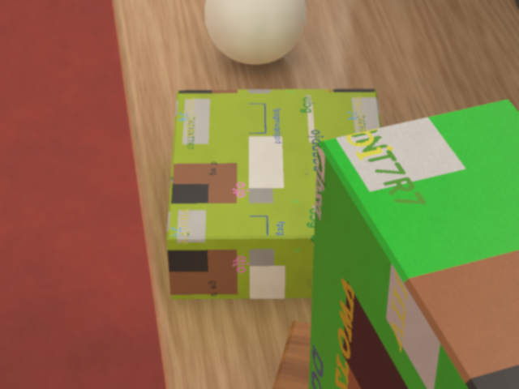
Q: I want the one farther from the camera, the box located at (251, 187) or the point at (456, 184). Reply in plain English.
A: Ranking the box located at (251, 187) and the point at (456, 184) by depth, the farther comes out as the box located at (251, 187).
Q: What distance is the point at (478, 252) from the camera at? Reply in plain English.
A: The point at (478, 252) has a depth from the camera of 7.7 inches.
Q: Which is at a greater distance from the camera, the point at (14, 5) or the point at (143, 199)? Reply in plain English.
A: From the camera's viewpoint, the farther of the point at (14, 5) and the point at (143, 199) is the point at (14, 5).
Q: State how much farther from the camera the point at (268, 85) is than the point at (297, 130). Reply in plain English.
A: The point at (268, 85) is more remote from the camera than the point at (297, 130) by 2.8 inches.
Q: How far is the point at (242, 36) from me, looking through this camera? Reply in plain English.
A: The point at (242, 36) appears at a camera distance of 19.7 inches.
